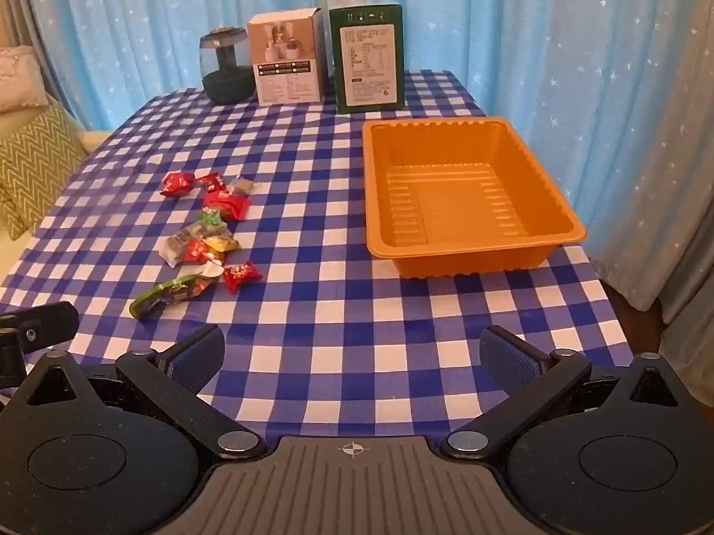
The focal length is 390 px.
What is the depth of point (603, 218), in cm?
111.0
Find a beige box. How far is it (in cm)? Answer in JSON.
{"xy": [284, 40], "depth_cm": 68.4}
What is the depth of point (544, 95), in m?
0.88
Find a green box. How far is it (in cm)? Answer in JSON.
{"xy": [366, 24], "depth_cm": 59.3}
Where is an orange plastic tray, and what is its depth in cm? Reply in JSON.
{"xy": [459, 196], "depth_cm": 49.2}
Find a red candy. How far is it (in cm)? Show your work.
Location: (238, 274)
Opposite edges: (224, 283), (254, 266)
Apparent size = √((254 − 224)² + (283 − 266)²) = 34 px
Actual size ≈ 3.6 cm
Depth = focal length × actual size ÷ apparent size = 390 × 3.6 ÷ 34 = 41.3 cm
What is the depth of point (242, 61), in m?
0.79
